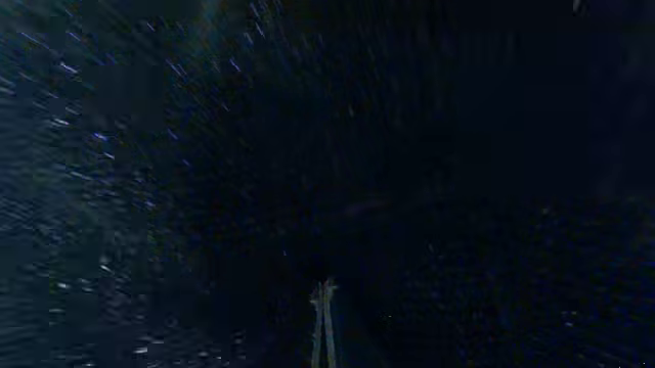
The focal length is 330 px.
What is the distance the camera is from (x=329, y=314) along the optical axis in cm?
7.1

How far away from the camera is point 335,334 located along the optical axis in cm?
6.3

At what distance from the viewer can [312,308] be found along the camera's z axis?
73 mm

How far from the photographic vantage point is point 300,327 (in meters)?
0.065

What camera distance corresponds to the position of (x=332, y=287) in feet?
0.278

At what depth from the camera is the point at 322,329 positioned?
70 mm
